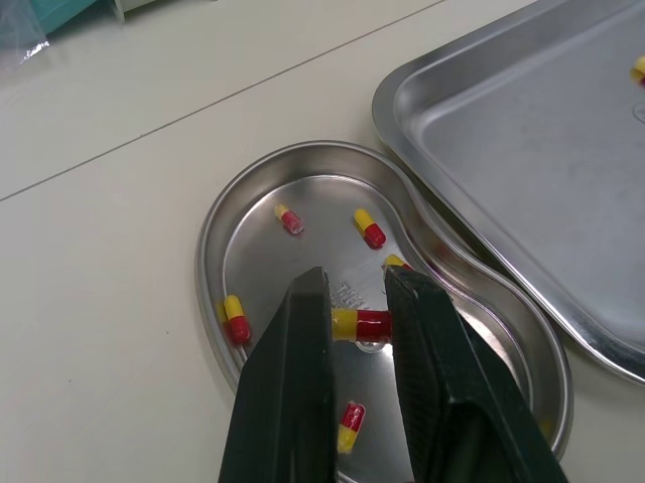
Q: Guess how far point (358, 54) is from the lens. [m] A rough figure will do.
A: 0.28 meters or so.
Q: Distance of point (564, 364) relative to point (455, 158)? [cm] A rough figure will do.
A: 12 centimeters or so.
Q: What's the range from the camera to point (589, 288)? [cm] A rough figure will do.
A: It's about 18 centimeters away.
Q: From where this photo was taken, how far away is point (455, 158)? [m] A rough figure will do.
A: It's about 0.23 meters away.
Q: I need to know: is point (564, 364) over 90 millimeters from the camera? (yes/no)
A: yes
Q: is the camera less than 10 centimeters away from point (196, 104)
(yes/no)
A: no
